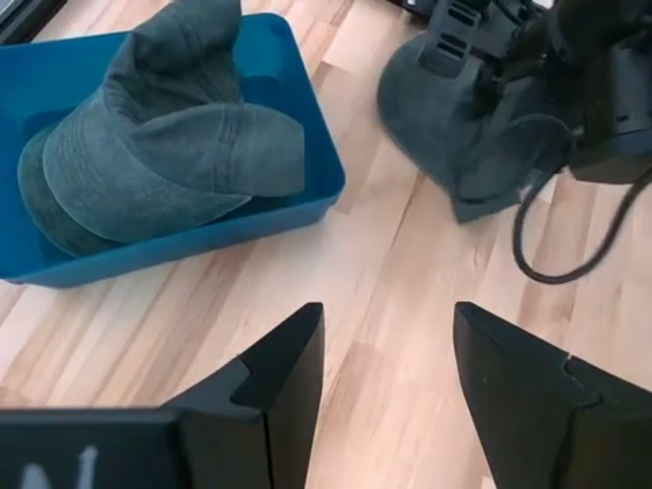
Is pixel (132, 188) out past 0.2 m from the camera?
[1] No
[2] Yes
Answer:
[2]
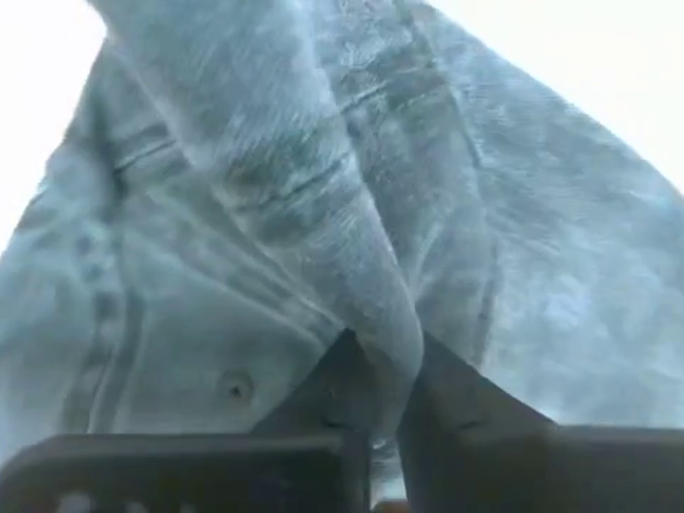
Is pixel (317, 177) out past 0.041 m from the camera?
[1] No
[2] Yes
Answer:
[2]
